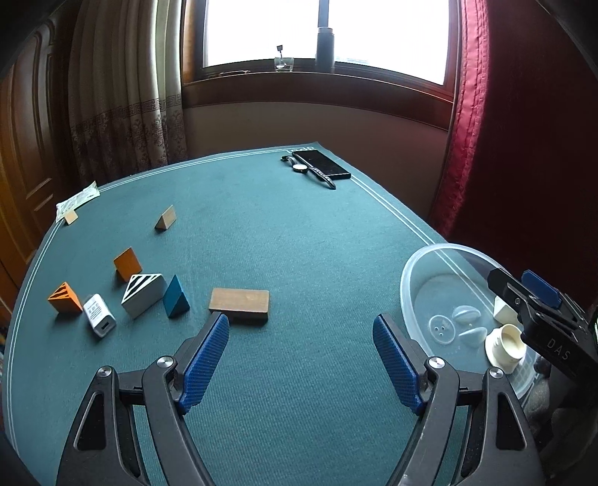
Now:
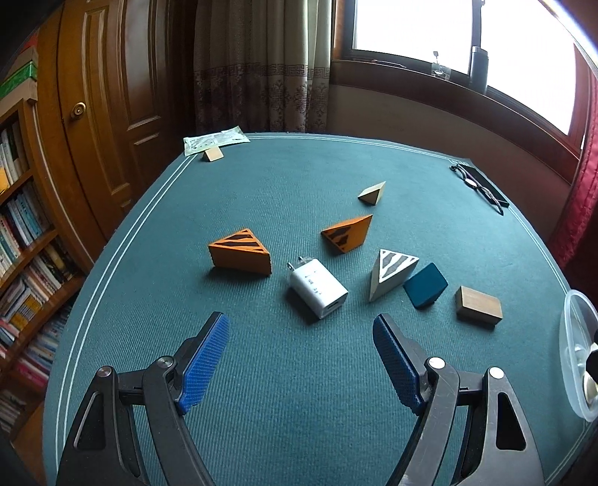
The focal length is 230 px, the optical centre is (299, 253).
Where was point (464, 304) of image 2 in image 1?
[212, 306]
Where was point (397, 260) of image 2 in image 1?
[140, 281]
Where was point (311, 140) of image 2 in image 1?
[147, 178]
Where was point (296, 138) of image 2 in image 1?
[137, 179]
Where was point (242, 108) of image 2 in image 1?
[112, 154]
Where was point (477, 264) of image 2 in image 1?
[261, 256]
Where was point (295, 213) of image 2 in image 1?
[105, 257]
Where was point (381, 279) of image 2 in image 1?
[123, 300]
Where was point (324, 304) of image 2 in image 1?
[93, 327]
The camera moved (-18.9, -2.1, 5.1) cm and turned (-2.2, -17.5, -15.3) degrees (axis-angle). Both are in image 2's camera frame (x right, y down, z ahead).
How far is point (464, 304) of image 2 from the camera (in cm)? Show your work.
Same point in image 1: (212, 306)
Lens distortion: too large to triangulate
Depth ≈ 17.7 cm
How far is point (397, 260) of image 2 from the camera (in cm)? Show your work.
Same point in image 1: (140, 281)
Lens distortion: too large to triangulate
Depth ≈ 19.2 cm
